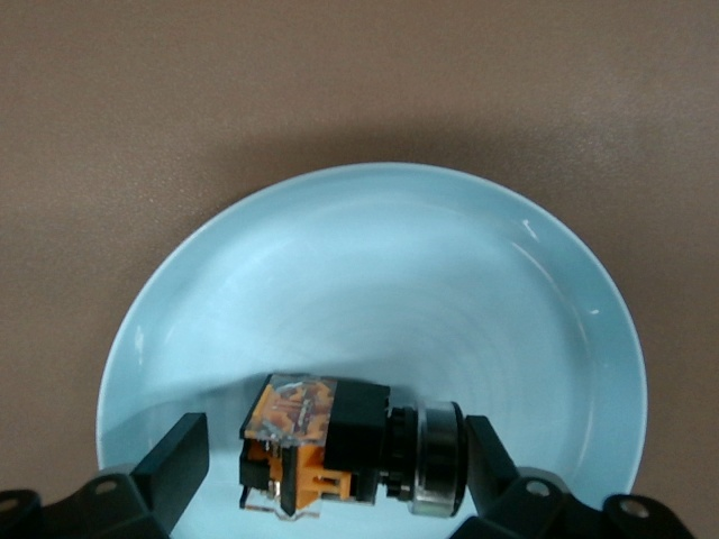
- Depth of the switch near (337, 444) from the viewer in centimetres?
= 12.6
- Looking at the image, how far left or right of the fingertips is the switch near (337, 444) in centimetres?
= 0.3 to the right
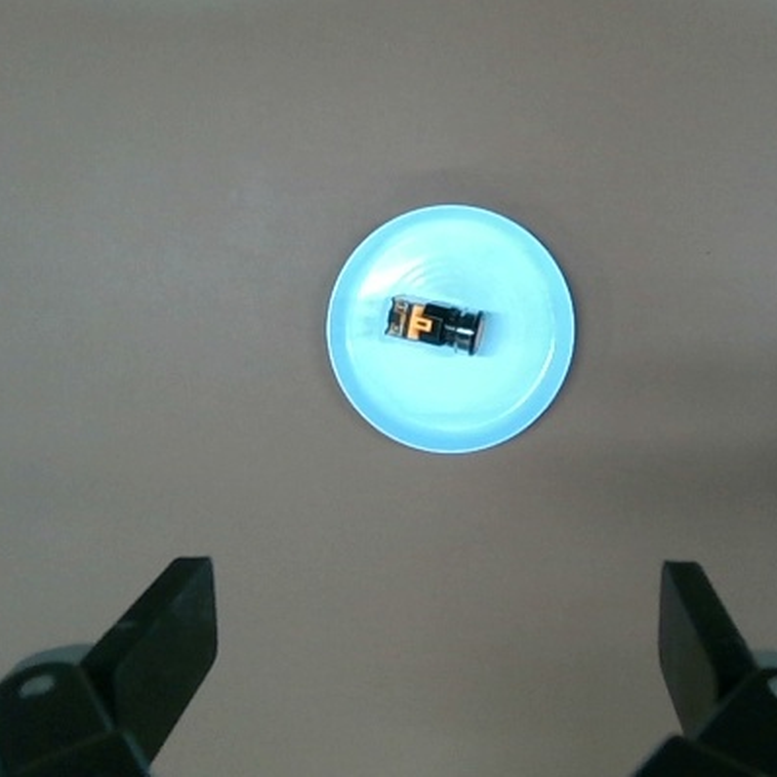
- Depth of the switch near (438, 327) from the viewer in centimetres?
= 54.5
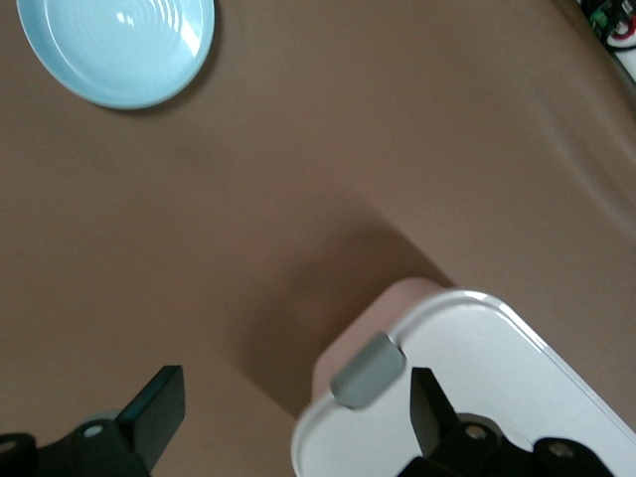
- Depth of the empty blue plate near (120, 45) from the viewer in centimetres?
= 38.9
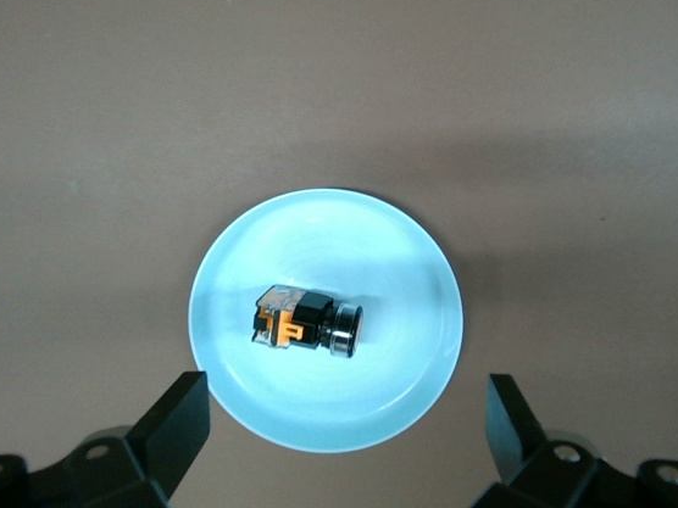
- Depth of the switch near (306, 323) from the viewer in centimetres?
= 29.7
